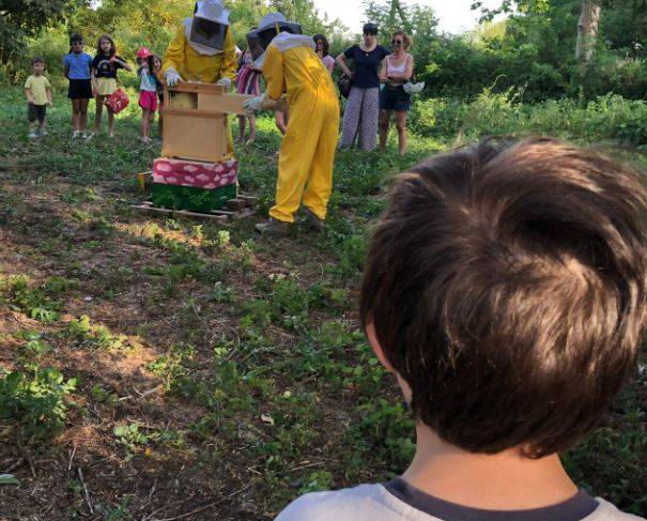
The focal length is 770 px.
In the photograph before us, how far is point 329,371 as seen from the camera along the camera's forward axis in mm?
3862

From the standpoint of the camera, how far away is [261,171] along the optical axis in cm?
895

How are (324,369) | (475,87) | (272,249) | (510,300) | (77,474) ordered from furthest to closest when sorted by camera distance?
(475,87), (272,249), (324,369), (77,474), (510,300)

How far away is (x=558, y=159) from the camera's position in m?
0.88

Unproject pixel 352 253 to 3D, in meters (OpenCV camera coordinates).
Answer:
(0.21, -0.06, 5.65)

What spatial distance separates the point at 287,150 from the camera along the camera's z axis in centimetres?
645

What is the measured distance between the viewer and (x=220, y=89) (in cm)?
655

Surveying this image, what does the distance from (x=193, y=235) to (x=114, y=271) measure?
41.9 inches

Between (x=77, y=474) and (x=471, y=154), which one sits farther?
(x=77, y=474)

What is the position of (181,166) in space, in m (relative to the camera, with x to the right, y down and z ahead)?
(-1.22, -0.81, 6.66)

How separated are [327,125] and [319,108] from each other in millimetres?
198

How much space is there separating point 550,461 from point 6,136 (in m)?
10.5

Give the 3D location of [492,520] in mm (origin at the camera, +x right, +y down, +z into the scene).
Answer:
(181, 279, 813)

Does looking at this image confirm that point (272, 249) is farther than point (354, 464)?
Yes

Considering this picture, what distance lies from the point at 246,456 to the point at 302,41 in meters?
4.10

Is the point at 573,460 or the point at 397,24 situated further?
the point at 397,24

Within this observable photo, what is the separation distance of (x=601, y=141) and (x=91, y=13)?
28481 mm

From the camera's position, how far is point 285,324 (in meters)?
4.45

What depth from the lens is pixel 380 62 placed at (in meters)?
11.0

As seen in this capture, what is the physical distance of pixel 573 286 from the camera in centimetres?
83

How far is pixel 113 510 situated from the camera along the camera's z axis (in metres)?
2.73

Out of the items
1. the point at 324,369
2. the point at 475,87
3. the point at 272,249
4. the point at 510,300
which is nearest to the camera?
the point at 510,300

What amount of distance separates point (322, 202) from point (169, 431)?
3629 mm
